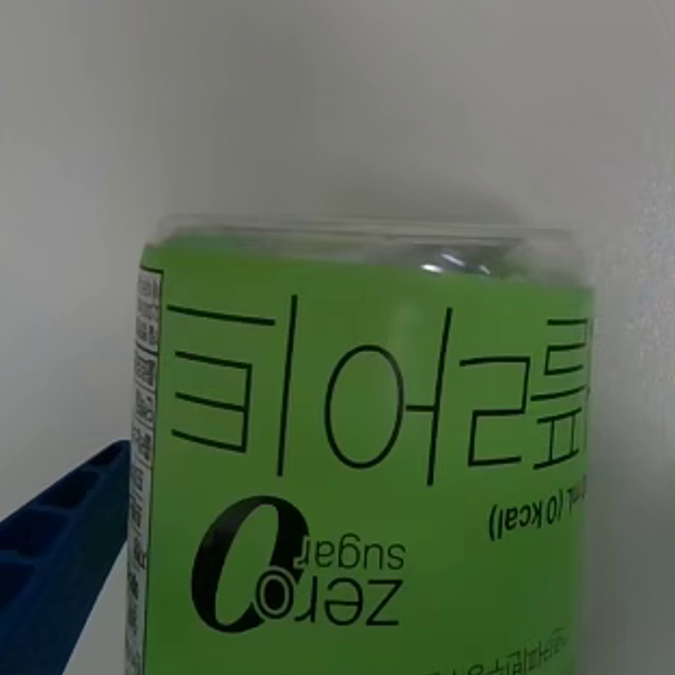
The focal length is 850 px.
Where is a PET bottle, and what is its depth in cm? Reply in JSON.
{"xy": [359, 557], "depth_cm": 9.3}
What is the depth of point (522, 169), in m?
0.15
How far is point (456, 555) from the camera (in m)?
0.10
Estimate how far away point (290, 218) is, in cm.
15.8
